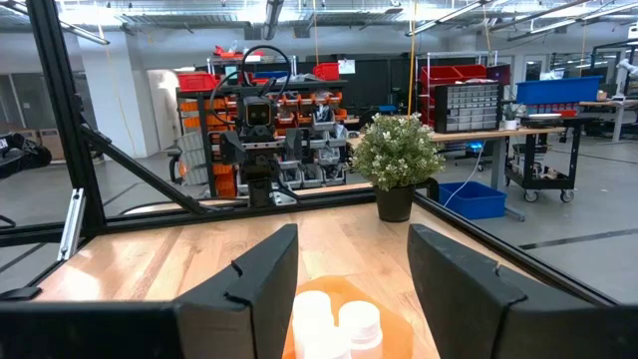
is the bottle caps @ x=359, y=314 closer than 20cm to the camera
Nope
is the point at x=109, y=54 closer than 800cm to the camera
Yep
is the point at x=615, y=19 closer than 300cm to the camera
Nope
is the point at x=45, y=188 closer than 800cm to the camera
Yep
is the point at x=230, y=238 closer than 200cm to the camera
Yep
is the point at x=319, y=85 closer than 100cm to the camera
Nope
